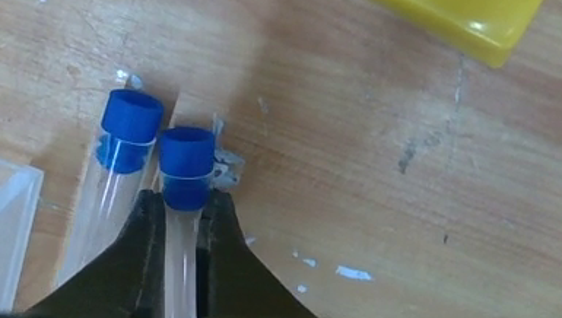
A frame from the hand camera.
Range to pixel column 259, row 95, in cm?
14.4 cm
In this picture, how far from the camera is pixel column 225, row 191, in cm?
14.7 cm
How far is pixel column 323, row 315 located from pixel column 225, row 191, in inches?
1.7 in
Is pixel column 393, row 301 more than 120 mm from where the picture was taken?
yes
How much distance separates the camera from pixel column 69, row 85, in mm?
144 mm
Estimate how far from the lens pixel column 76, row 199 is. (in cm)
15.2 cm
